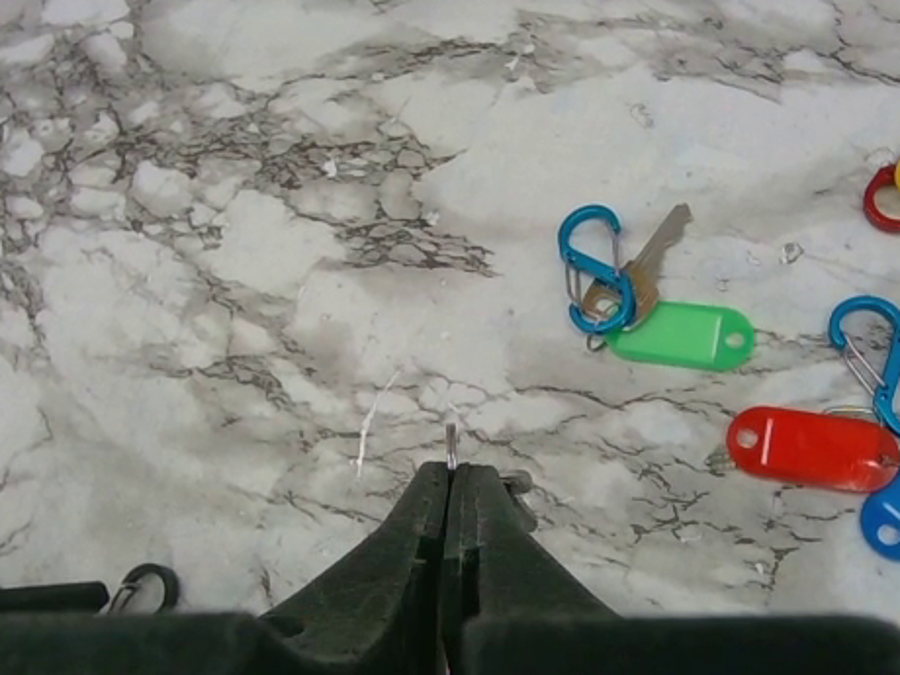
Input: Would light from a torch held at the green tag @ (x=679, y=335) have to travel left or right across the picture to reach the blue clip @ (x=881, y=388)?
Output: Right.
Input: Which of the two gets the smaller horizontal pixel coordinate, the blue clip or the green tag @ (x=679, y=335)?
Output: The green tag.
